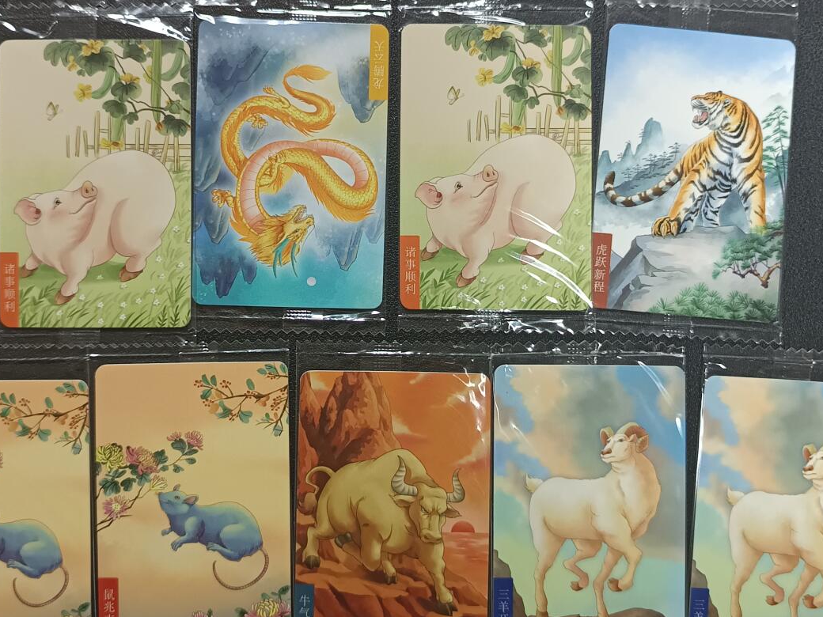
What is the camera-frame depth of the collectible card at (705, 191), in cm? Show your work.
Edge pixels: (700, 30), (677, 316)
Real size across the line of sight ≈ 9.0 cm
Size in pixels = sqrt((700 - 677)^2 + (316 - 30)^2) = 287 px
Focal length ≈ 990 px
Depth = focal length * real size / size in pixels = 990 * 9.0 / 287 = 31.0 cm
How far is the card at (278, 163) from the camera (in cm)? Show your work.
Edge pixels: (293, 21), (285, 308)
Real size across the line of sight ≈ 8.8 cm
Size in pixels = sqrt((293 - 285)^2 + (308 - 21)^2) = 287 px
Depth = focal length * real size / size in pixels = 990 * 8.8 / 287 = 30.4 cm
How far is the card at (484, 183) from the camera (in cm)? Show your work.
Edge pixels: (496, 19), (495, 311)
Real size across the line of sight ≈ 9.1 cm
Size in pixels = sqrt((496 - 495)^2 + (311 - 19)^2) = 292 px
Depth = focal length * real size / size in pixels = 990 * 9.1 / 292 = 30.9 cm
